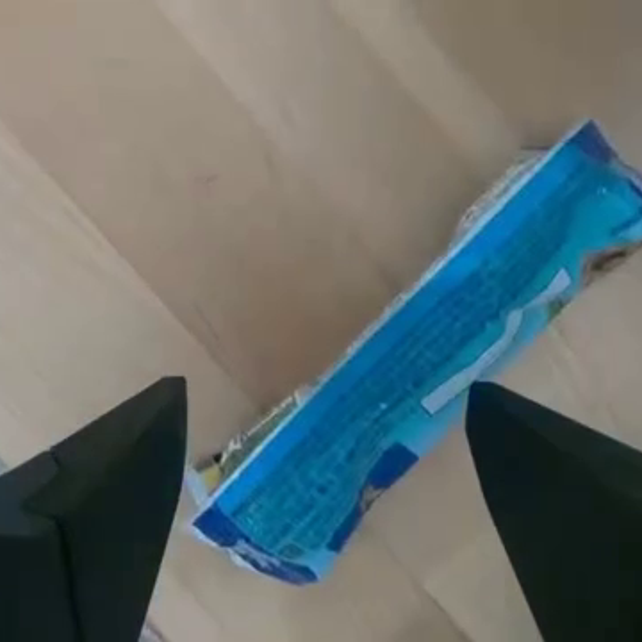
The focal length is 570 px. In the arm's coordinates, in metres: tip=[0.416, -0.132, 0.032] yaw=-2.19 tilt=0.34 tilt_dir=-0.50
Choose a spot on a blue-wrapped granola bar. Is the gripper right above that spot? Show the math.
Blue-wrapped granola bar: at (437, 357)
Spot straight below the gripper: (329, 414)
Error right in the picture ≈ 0.021 m
Error up in the picture ≈ 0.011 m
Picture right, in the arm's axes = (cos(yaw), sin(yaw)) = (cos(-2.19), sin(-2.19)) = (-0.580, -0.814)
Picture up, in the arm's axes = (-sin(yaw), cos(yaw)) = (0.814, -0.580)
Move = error right * picture right + error up * picture up = 0.021 * (-0.580, -0.814) + 0.011 * (0.814, -0.580) = (-0.003, -0.023) m
Target = tip + move = (0.416, -0.132) + (-0.003, -0.023) = (0.413, -0.155) m
Length of the move = sqrt((-0.003)^2 + (-0.023)^2) = 0.023 m
Lined up (within 0.02 m)? 0.023 >= 0.02, so no
